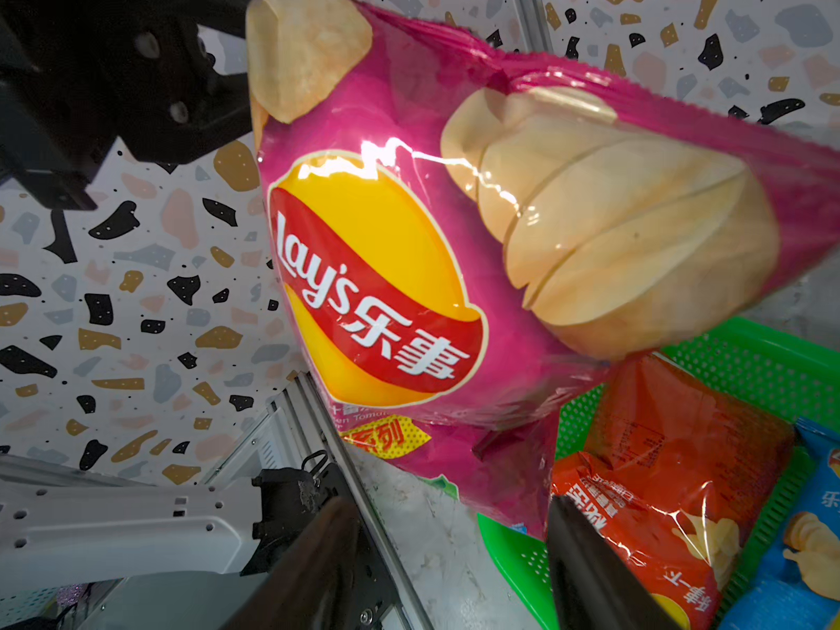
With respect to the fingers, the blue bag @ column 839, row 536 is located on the right.
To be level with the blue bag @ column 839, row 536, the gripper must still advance 3 inches.
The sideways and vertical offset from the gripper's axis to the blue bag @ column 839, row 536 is 9 inches to the right and 5 inches down.
